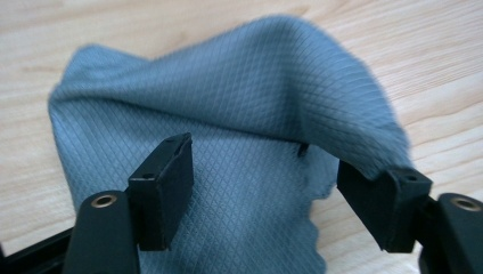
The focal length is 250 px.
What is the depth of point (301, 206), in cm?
10.8
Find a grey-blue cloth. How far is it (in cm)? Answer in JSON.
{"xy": [265, 89], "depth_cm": 10.1}
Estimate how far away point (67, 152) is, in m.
0.093
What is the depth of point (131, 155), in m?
0.096
